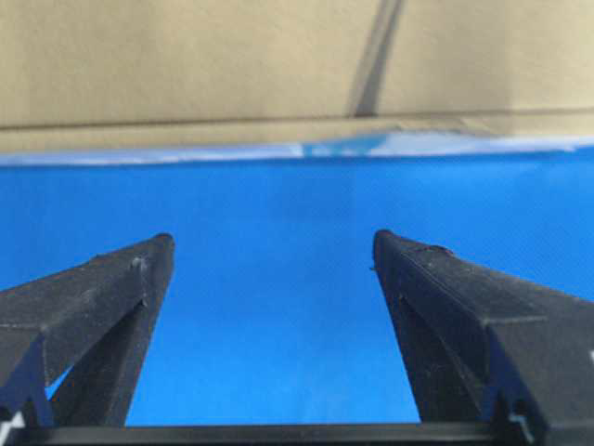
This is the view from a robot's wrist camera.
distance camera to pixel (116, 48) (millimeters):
142
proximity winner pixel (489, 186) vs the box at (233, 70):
box at (233, 70)
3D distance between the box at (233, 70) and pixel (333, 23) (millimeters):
26
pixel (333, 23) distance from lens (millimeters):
140
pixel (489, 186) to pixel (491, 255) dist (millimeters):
25
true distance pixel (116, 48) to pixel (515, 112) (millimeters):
96
